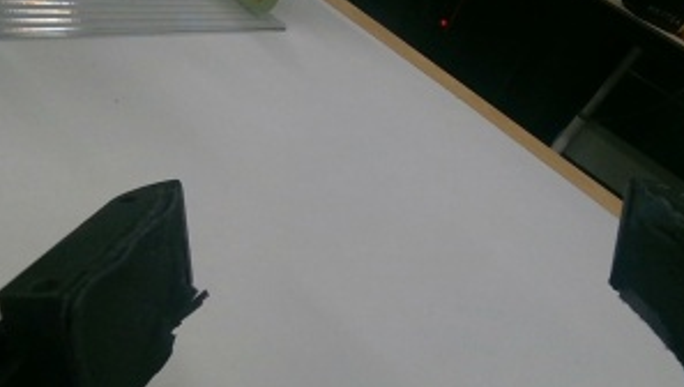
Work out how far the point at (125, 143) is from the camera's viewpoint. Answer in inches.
Depth: 9.9 inches.

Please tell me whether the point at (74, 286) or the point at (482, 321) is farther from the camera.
The point at (482, 321) is the farther one.

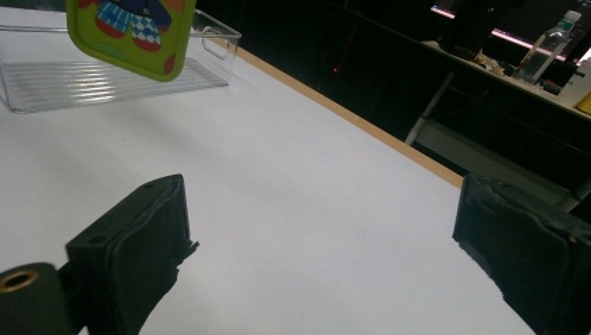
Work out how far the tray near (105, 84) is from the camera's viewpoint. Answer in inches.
Depth: 13.2 inches.

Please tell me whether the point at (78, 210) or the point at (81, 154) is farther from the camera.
The point at (81, 154) is the farther one.

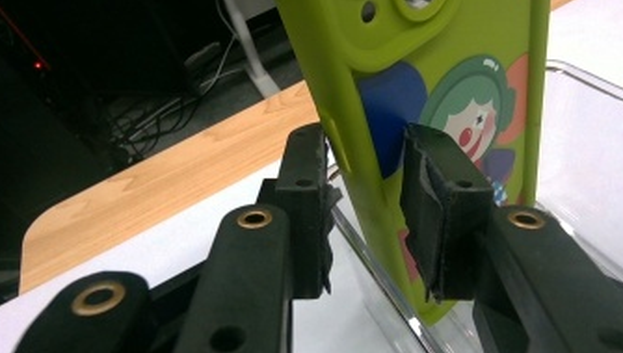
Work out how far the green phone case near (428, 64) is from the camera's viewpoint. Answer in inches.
Depth: 3.7 inches.

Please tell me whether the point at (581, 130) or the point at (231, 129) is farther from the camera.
The point at (231, 129) is the farther one.

